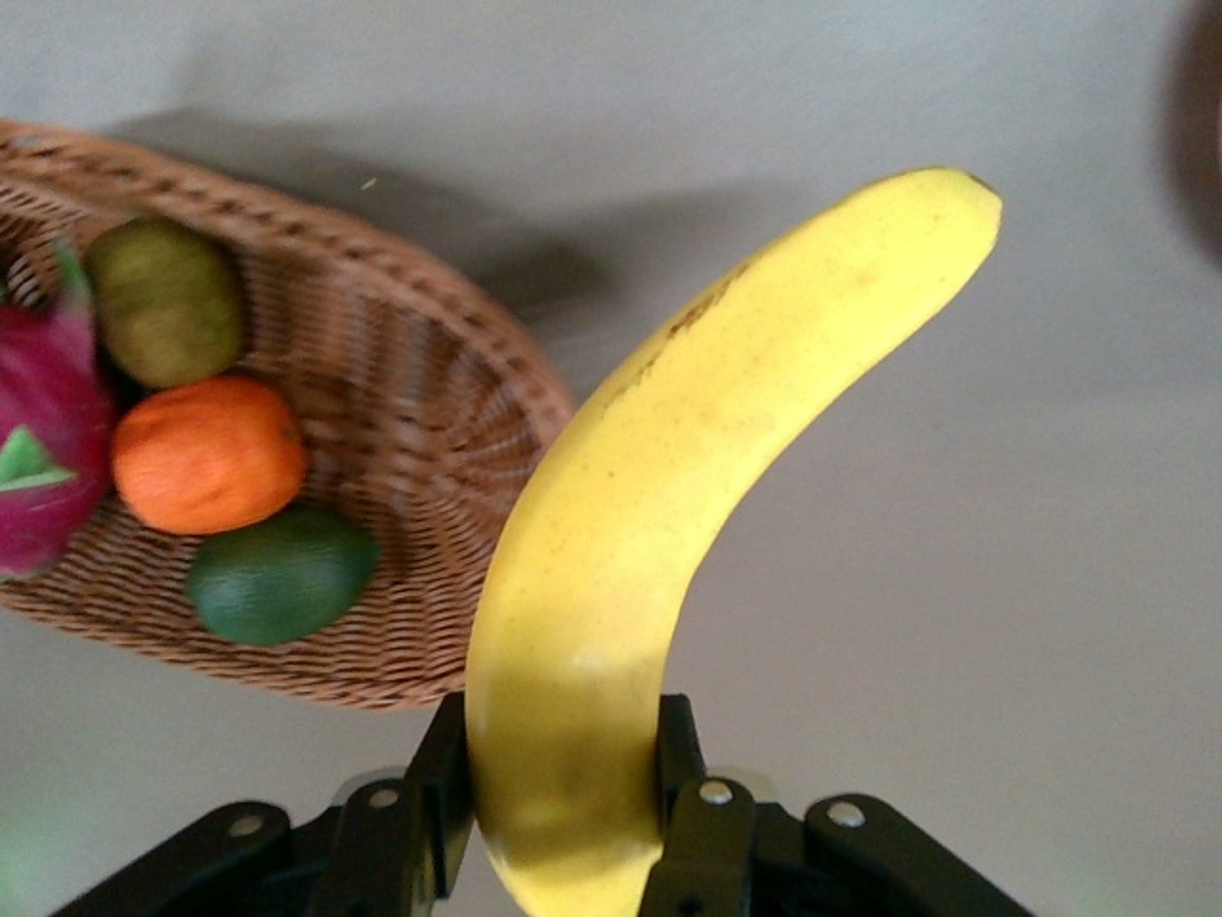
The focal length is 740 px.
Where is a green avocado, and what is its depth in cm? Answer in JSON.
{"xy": [273, 581], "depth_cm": 34.6}
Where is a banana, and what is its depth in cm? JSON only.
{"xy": [621, 511], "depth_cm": 12.3}
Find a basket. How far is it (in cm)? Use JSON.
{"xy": [430, 405], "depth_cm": 35.0}
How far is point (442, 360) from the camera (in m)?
0.338
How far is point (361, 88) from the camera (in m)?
0.306
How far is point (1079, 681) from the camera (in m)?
0.431
